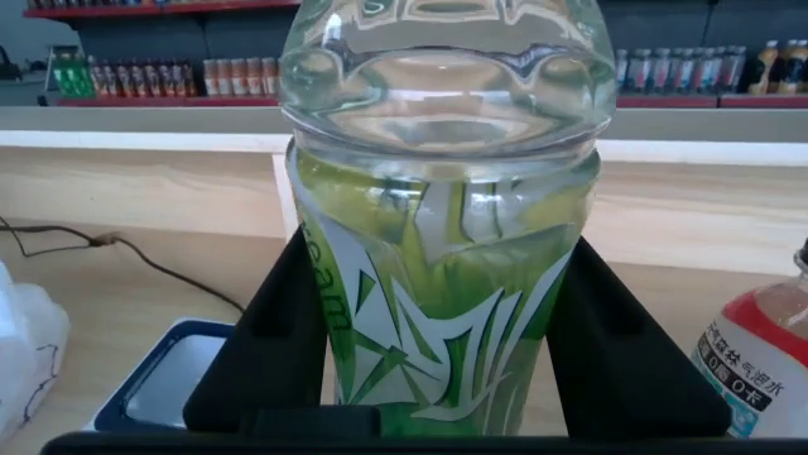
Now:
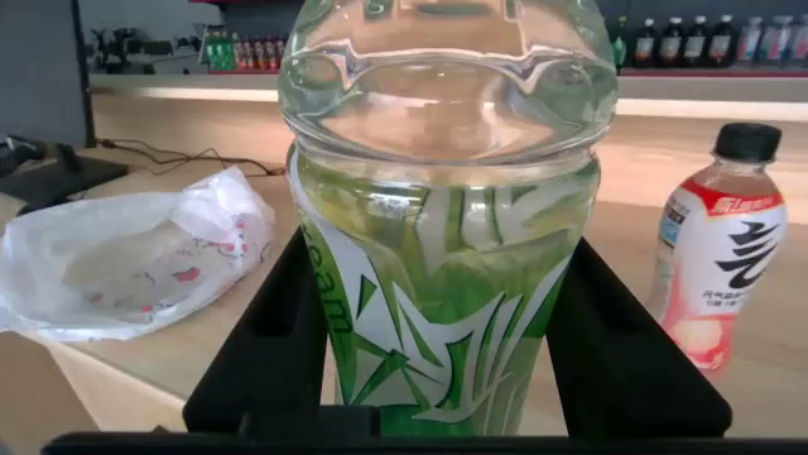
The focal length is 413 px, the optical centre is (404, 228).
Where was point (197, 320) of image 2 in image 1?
out of view
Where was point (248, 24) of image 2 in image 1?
[107, 45]
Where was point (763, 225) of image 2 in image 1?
out of view
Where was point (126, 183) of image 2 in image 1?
out of view
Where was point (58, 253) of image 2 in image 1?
out of view
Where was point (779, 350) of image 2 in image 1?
out of view
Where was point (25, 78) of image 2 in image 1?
out of view
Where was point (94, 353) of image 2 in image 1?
out of view
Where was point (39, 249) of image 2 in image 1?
out of view
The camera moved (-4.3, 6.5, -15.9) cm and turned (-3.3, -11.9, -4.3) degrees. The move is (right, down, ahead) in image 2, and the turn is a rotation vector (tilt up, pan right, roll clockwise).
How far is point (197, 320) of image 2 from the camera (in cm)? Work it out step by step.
Match in image 1: out of view, so can't triangulate
Estimated depth: about 43.1 cm
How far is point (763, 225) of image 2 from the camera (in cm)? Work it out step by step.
Match in image 1: out of view, so can't triangulate
Estimated depth: about 24.2 cm
